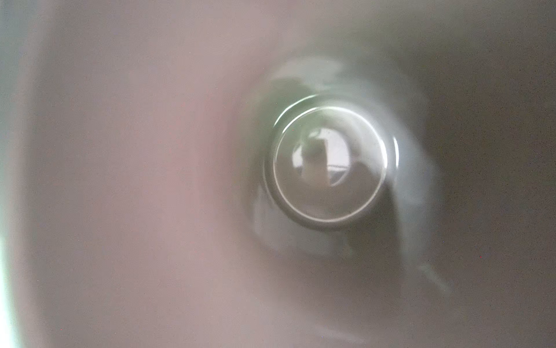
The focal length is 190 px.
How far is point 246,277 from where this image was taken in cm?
10.1

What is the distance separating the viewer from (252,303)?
0.298ft

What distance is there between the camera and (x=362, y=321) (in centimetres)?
8.6

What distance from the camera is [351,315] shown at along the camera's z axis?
0.088m

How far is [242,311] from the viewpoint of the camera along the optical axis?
0.284 ft

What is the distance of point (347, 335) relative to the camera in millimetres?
61

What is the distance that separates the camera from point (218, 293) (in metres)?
0.092

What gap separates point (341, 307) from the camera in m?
0.093
